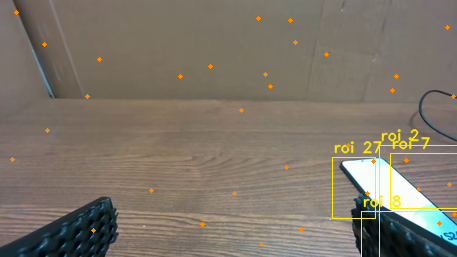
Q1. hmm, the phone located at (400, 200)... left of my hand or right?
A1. right

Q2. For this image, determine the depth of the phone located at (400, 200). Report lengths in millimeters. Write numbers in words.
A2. three hundred four millimetres

